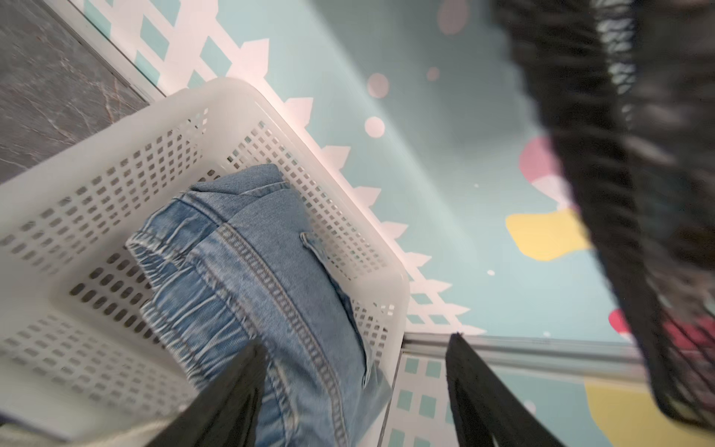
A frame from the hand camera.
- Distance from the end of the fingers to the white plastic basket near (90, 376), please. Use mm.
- 194 millimeters
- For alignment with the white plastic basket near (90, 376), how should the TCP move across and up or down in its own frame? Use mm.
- 175 millimeters to the left / 74 millimeters down
